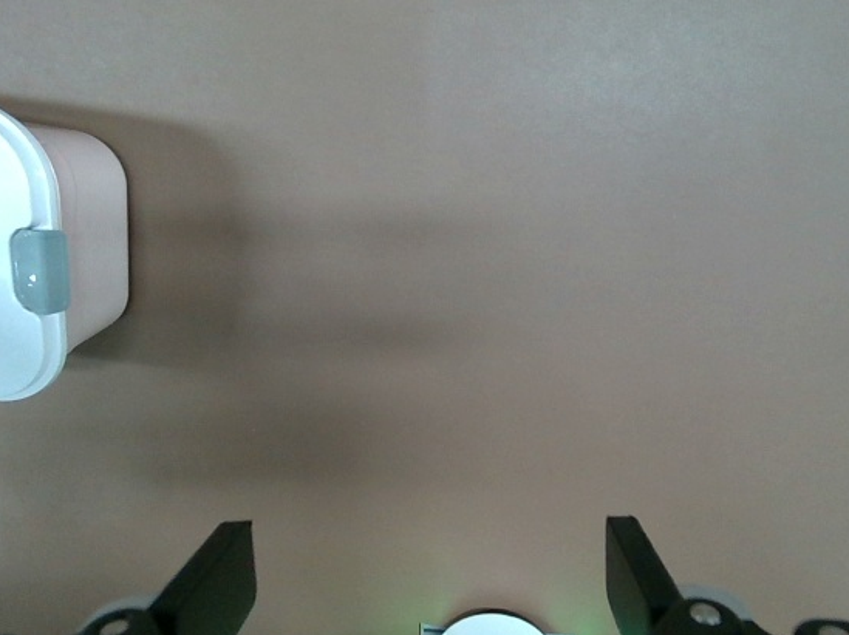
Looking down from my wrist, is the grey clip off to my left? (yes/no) yes
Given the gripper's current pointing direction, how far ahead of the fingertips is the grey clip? Measured along the approach axis, the fingertips are short of the grey clip by 287 millimetres.
